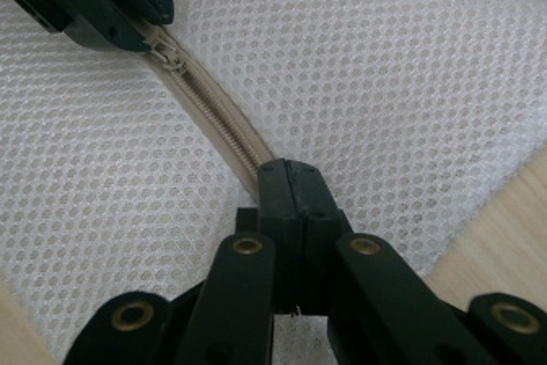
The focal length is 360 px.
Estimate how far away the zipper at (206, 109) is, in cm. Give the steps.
Actual span ≈ 1.2 cm
Edge pixels: (194, 119), (227, 94)
Apparent span = √((227 − 194)² + (119 − 94)²) = 41 px
Depth = focal length × actual span ÷ apparent span = 360 × 1.2 ÷ 41 = 10.5 cm
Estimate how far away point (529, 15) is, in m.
0.128
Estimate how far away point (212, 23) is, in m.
0.125
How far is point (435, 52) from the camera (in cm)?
12.2
